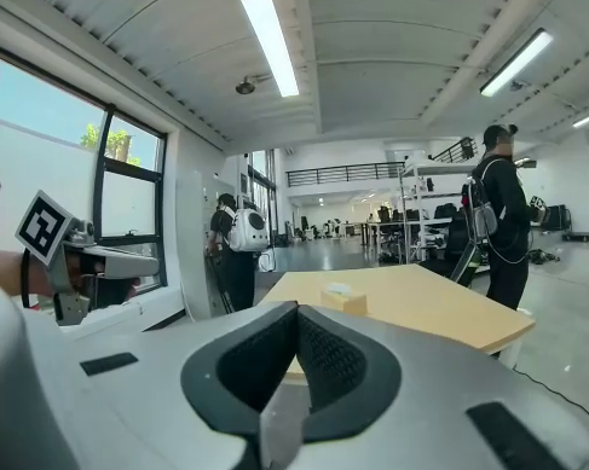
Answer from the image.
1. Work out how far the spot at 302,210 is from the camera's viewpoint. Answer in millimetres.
5262 mm.
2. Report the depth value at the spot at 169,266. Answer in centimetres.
216.8 cm.
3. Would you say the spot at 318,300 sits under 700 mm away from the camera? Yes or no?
No.
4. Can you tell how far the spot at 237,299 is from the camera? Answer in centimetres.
176.4 cm.
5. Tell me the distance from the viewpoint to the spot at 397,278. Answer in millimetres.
990 mm.
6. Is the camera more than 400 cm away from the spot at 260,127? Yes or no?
No.
